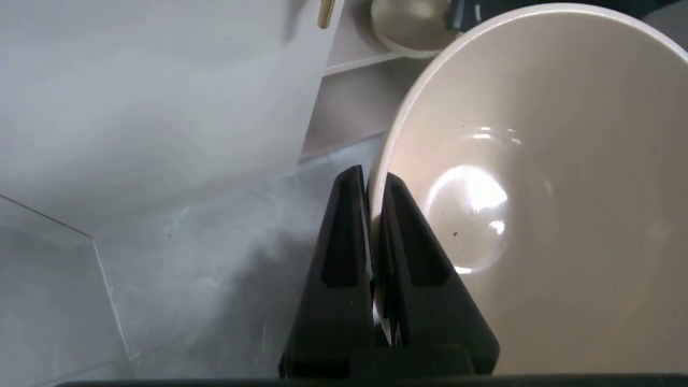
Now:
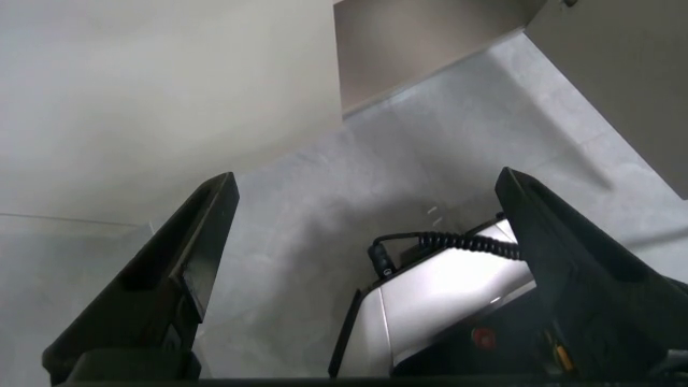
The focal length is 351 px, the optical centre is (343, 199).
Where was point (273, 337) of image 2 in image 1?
[212, 358]
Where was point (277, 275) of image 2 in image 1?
[222, 298]
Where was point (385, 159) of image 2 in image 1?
[324, 202]
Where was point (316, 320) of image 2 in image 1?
[256, 342]
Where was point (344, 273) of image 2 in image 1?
[284, 298]
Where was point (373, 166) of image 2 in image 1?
[314, 206]
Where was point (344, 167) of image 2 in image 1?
[289, 205]
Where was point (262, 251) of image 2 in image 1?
[209, 274]
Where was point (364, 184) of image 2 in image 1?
[306, 221]
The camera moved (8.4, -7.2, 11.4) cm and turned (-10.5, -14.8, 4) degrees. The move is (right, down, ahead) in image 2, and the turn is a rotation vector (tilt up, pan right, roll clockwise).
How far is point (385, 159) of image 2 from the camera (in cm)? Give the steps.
Match in image 1: (324, 202)
Lens distortion: small
With the camera's turn undone = (324, 202) rotated by (10.5, 14.8, -4) degrees = (414, 134)
Parallax in x = 414 − 385 = 29 px
Pixels from centre = 414 − 343 = 71 px
Depth = (focal length × move right − pixels from centre × move ahead) ÷ parallax = (351 × 8.4 − 71 × 11.4) ÷ 29 = (2948.4 − 809.4) ÷ 29 = 2139 ÷ 29 = 73.8 cm
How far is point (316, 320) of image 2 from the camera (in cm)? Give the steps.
Match in image 1: (256, 342)
Lens distortion: small
With the camera's turn undone = (256, 342) rotated by (10.5, 14.8, -4) degrees = (358, 271)
Parallax in y = 271 − 320 = -49 px
Pixels from centre = 271 − 199 = 72 px
Depth = (focal length × move down − pixels from centre × move ahead) ÷ parallax = (351 × (-7.2) − 72 × 11.4) ÷ (-49) = (-2527.2 − 820.8) ÷ (-49) = -3348 ÷ (-49) = 68.3 cm
